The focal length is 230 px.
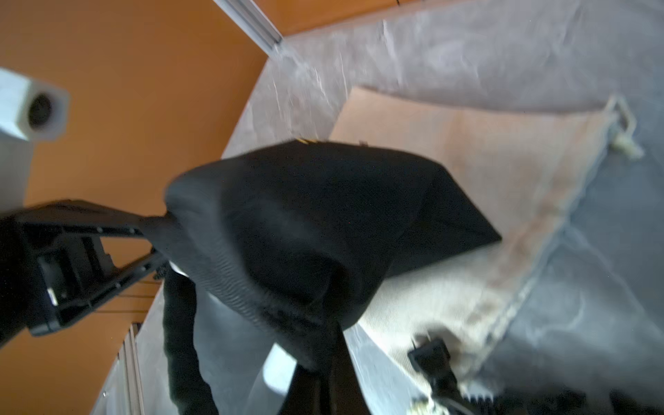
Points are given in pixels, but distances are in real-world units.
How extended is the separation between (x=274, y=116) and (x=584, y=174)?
16.13 inches

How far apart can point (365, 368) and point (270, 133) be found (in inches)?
14.24

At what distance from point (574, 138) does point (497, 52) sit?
11.3cm

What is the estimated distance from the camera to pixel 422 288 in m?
0.193

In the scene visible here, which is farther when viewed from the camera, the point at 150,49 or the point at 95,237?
the point at 150,49

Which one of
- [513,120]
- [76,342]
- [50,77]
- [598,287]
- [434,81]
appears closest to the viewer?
[598,287]

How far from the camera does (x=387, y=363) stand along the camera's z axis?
0.629 ft

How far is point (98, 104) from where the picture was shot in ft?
1.379

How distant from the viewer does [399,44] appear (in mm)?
295

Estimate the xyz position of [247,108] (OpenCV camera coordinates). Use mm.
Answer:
(-173, -195, 518)

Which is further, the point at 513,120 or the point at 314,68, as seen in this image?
the point at 314,68

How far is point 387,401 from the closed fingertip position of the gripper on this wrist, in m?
0.142

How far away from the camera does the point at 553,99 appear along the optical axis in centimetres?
17.8

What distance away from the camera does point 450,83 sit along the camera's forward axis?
0.236 m

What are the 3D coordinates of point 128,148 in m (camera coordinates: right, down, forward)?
(-0.392, -0.100, 0.464)

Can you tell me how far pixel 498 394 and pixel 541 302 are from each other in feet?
0.196

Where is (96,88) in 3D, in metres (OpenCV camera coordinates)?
(-0.406, -0.189, 0.412)

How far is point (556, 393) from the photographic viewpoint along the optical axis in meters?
0.134

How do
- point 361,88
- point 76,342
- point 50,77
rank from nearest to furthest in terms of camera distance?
point 361,88 < point 50,77 < point 76,342

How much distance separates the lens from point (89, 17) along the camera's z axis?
384 millimetres

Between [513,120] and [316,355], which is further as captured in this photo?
[513,120]

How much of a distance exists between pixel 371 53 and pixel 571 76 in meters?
0.216

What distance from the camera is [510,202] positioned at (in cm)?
16.8

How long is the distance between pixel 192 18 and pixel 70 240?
506mm

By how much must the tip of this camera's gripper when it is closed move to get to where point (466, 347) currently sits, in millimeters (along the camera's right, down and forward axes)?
(99, 44, 68)

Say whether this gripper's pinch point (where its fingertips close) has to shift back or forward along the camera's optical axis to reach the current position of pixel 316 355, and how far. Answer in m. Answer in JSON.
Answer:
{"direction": "back", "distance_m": 0.020}

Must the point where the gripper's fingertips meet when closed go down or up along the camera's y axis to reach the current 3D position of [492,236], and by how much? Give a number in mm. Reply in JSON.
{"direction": "up", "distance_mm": 28}
